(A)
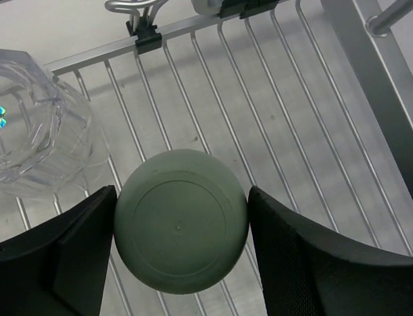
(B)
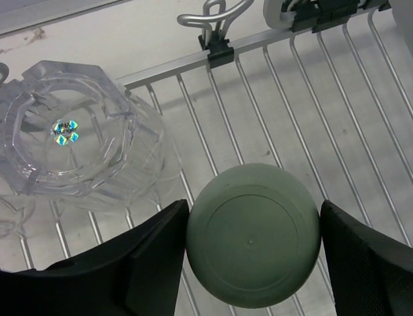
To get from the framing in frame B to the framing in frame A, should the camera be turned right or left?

right

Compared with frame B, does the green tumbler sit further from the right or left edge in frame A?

right

